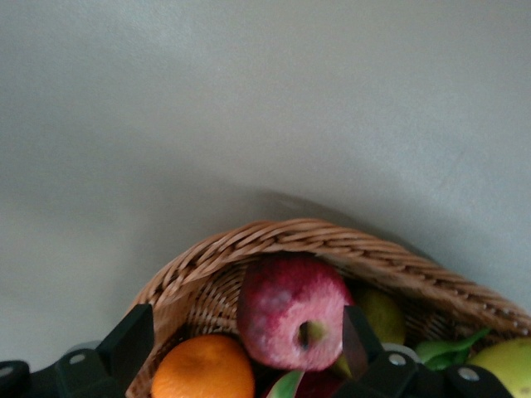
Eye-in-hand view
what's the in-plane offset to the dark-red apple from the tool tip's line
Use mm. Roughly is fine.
25 to the right, 0 up
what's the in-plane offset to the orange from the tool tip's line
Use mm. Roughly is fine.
34 to the left, 56 down
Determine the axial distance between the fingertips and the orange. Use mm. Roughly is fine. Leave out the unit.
50
